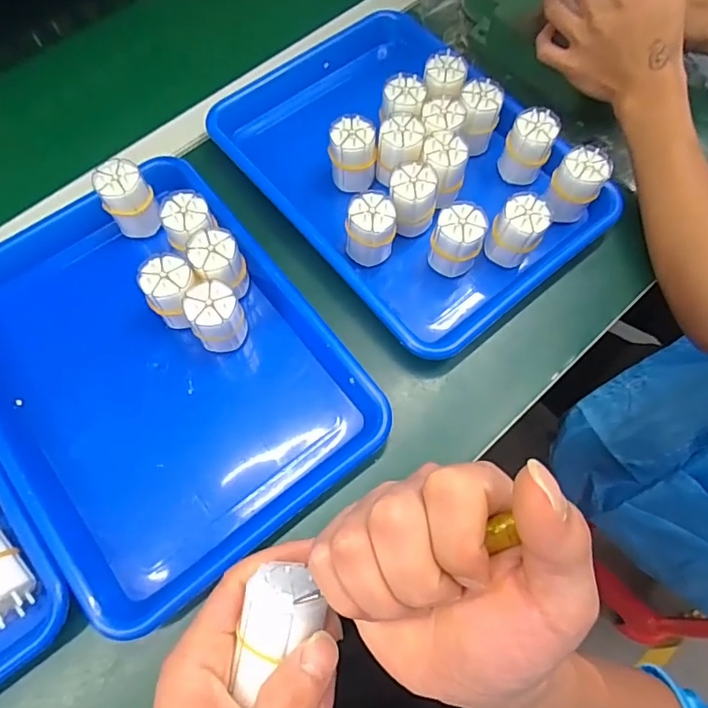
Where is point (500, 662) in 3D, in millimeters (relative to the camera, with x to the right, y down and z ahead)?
(53, 112, 184)

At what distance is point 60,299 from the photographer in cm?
44.9

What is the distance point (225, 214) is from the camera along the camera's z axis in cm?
43.6

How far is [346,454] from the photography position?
38.7cm

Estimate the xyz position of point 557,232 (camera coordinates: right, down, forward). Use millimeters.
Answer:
(186, -111, 463)

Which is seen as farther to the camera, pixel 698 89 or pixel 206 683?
pixel 698 89

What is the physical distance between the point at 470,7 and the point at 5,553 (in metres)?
0.674

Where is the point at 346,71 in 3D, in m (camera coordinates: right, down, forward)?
(-0.008, -0.303, 0.543)

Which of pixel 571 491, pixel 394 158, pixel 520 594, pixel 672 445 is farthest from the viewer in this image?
pixel 571 491

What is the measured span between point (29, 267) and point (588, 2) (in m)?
0.537

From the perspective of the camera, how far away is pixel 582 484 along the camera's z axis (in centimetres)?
72.3

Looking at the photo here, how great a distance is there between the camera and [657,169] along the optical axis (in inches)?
17.11

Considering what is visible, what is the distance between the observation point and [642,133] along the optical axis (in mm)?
446

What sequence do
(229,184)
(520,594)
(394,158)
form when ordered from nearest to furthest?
(520,594) < (394,158) < (229,184)

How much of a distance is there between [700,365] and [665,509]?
0.579 feet

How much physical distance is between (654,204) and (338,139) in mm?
279

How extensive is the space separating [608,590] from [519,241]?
0.843 m

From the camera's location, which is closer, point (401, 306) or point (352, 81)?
point (401, 306)

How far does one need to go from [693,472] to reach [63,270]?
25.44 inches

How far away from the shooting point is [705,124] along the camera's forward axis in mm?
534

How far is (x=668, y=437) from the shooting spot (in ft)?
1.901

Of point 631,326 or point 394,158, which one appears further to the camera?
point 631,326

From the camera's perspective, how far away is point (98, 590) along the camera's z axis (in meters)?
0.345
